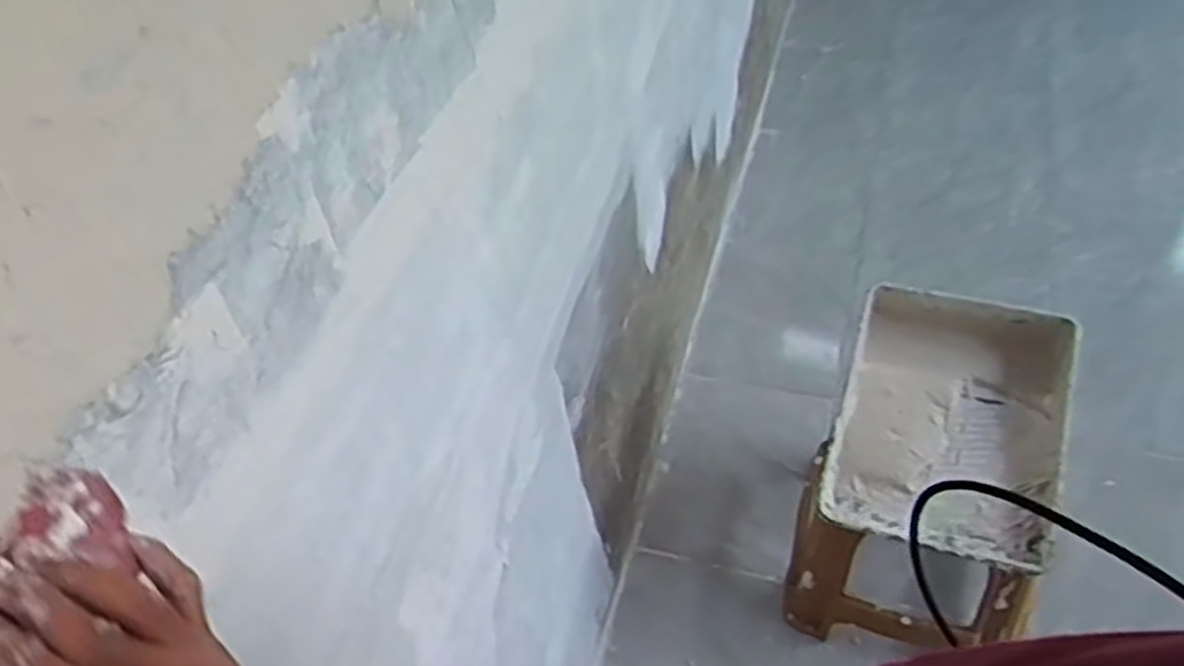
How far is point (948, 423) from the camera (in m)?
1.152
